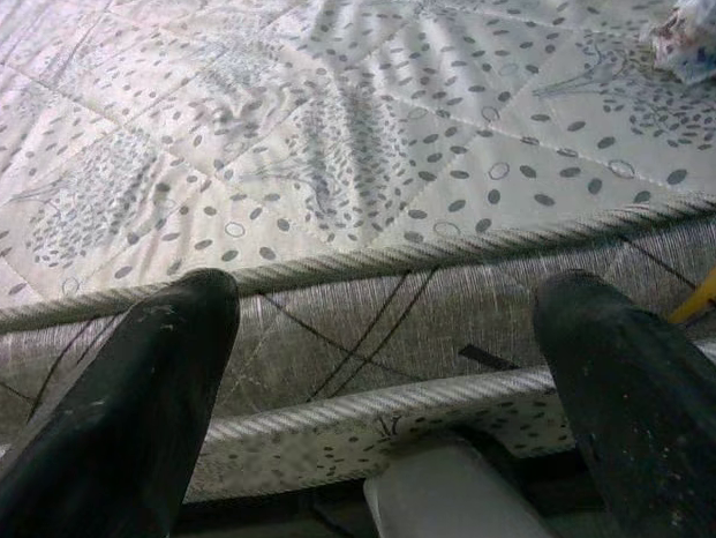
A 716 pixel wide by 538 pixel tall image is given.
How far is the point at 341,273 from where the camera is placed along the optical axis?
0.193 m

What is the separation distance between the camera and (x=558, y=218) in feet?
0.619

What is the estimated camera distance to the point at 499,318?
191mm

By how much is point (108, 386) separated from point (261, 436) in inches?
6.63

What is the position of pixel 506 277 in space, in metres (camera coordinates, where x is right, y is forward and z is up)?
(0.060, 0.187, -0.004)

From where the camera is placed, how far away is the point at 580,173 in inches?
7.87

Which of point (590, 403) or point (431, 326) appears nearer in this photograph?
point (590, 403)

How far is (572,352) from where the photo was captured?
0.084 metres

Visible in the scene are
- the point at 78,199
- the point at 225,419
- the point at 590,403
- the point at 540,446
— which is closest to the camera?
the point at 590,403

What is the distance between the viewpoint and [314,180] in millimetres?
228

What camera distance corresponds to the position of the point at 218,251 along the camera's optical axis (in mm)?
212

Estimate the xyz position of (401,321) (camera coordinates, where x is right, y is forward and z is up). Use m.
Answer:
(0.018, 0.193, -0.022)

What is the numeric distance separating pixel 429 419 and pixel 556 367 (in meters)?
0.167

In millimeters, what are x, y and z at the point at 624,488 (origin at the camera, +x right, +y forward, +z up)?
(40, 70, -33)

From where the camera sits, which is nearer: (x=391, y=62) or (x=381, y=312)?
(x=381, y=312)

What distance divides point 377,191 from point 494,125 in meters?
0.068

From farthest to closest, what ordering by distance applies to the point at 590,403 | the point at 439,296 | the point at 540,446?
the point at 540,446, the point at 439,296, the point at 590,403

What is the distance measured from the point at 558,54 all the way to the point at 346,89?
11.7 cm

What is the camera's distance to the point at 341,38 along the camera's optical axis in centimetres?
30.7

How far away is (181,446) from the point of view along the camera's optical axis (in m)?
0.074

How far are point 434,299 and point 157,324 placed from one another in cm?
13.3

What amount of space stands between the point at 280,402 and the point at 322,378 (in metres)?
0.024

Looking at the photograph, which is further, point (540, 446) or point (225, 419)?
point (540, 446)
